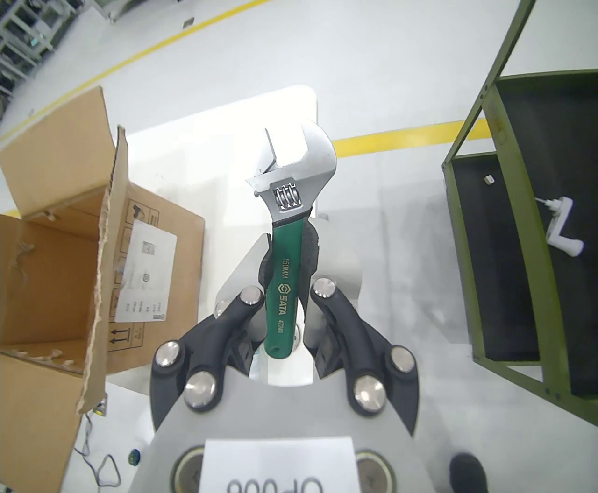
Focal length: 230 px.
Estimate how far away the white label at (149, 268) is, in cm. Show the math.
Physical size ~ 12.8 cm
Edges: (139, 322), (157, 228)
Apparent size = sqrt((157 - 139)**2 + (322 - 228)**2) = 96 px
Depth = focal length * physical size / apparent size = 230 * 12.8 / 96 = 30.7 cm
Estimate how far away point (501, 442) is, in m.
0.623
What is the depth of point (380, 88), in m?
1.069
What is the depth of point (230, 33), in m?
1.556
